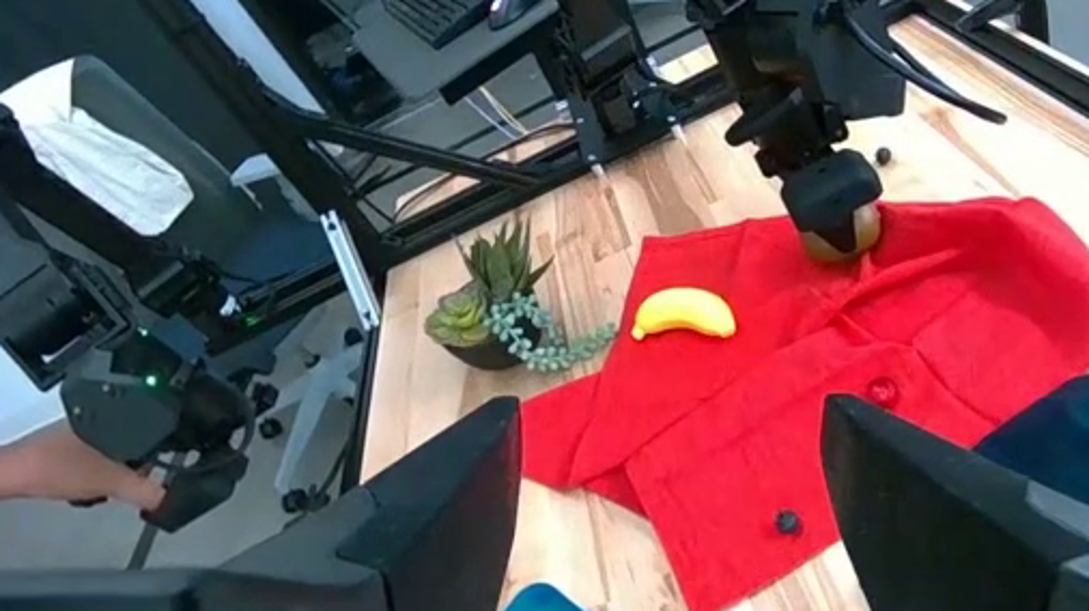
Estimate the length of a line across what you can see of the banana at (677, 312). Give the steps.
Physical size ≈ 8.2 cm
Edge pixels: (637, 313), (730, 311)
Size in pixels = √((730 − 637)² + (313 − 311)²) = 93 px
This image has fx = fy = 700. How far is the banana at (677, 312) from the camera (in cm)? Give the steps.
Distance from the camera = focal length × physical size ÷ size in pixels = 700 × 8.2 ÷ 93 = 61.7 cm
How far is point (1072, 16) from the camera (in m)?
2.035
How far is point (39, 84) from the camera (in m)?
1.608
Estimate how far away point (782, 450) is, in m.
0.484
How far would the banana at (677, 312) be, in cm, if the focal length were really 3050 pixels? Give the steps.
Distance from the camera = focal length × physical size ÷ size in pixels = 3050 × 8.2 ÷ 93 = 268.9 cm
